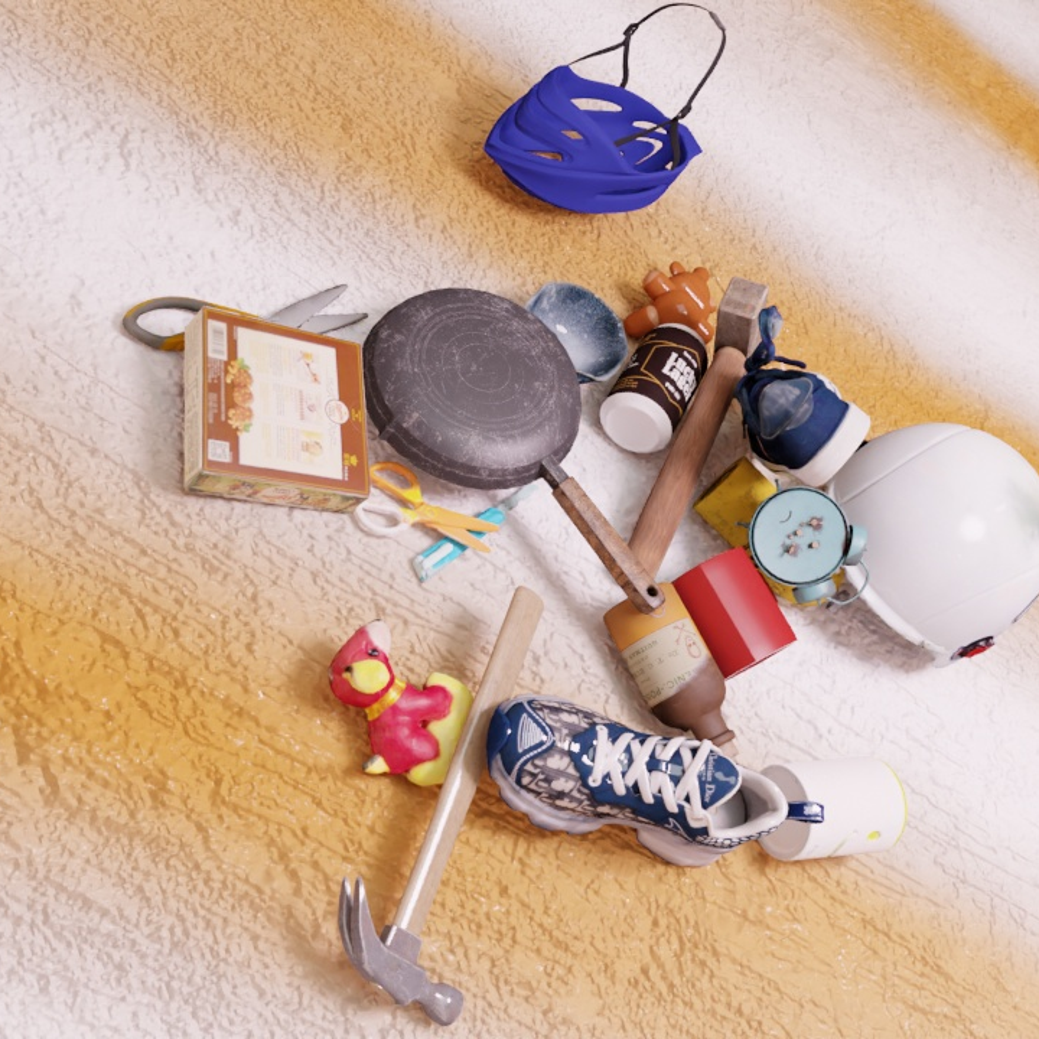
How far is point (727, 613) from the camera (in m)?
1.143
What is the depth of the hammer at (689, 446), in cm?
123.7
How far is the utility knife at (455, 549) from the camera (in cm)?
113.4
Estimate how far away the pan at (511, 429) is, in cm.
112.1
